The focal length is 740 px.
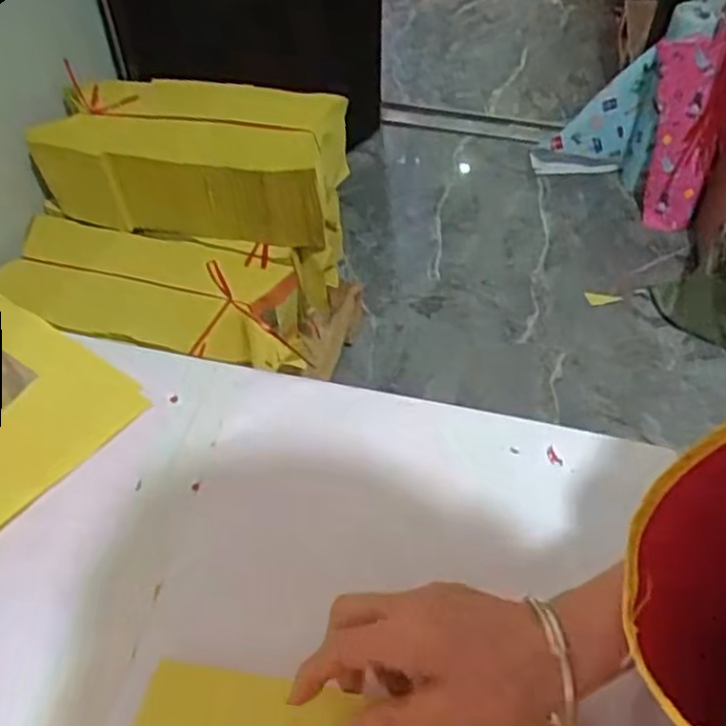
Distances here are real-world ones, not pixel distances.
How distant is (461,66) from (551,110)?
0.390 metres

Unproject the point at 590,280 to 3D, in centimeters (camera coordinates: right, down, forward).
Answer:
(58.2, -21.1, 188.5)

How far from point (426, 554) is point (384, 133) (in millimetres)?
1984

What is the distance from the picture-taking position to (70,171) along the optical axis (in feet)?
4.110

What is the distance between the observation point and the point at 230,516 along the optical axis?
1.505ft

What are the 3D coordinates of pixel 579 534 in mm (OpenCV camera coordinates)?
(132, 104, 447)

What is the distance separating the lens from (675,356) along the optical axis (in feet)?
5.700

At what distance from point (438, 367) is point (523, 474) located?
1.163 m

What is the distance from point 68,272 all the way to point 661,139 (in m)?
1.481

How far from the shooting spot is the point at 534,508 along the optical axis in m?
0.460

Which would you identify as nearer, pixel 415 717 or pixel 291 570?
pixel 415 717

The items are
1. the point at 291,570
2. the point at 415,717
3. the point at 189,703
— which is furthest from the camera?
the point at 291,570

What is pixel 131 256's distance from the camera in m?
1.282

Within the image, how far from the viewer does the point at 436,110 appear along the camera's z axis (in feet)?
7.828

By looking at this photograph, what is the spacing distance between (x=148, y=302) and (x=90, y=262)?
0.143 metres

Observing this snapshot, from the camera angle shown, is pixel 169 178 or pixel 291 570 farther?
pixel 169 178

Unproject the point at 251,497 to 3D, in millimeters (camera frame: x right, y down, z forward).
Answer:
(-71, 85, 467)

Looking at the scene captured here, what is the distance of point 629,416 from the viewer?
1.598 meters

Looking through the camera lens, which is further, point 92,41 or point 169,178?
point 92,41

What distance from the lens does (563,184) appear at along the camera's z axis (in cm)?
216.9

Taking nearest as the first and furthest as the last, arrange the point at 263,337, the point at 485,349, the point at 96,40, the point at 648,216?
the point at 263,337
the point at 96,40
the point at 485,349
the point at 648,216

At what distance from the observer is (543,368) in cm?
167.7

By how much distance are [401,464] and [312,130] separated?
2.942ft
